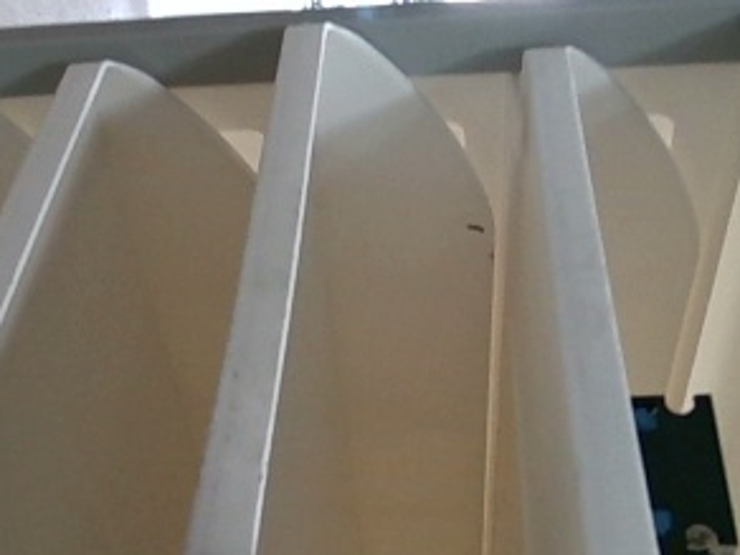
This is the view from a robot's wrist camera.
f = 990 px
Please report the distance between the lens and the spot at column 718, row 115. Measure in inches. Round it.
12 inches
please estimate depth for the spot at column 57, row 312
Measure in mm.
247 millimeters
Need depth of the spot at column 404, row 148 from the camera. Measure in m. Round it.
0.28 meters
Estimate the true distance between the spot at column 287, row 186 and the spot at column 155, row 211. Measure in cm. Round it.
8 centimeters
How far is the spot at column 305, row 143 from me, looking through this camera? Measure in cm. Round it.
25 centimeters
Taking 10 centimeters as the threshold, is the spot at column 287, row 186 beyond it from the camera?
Yes
